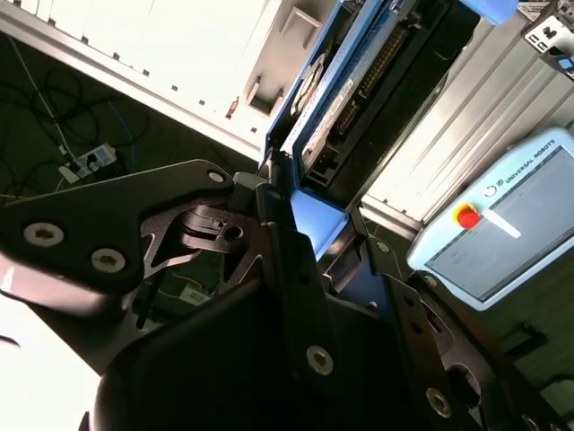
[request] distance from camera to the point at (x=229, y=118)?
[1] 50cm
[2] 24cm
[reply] [1] 50cm
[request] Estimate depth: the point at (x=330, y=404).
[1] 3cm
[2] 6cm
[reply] [2] 6cm
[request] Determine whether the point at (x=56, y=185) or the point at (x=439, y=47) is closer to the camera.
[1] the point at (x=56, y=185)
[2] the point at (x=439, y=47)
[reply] [2] the point at (x=439, y=47)
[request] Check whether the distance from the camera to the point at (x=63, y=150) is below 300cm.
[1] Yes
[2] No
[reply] [1] Yes
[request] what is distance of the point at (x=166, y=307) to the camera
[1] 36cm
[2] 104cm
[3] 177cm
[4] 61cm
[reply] [3] 177cm
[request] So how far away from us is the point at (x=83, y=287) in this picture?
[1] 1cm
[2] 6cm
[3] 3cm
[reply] [2] 6cm
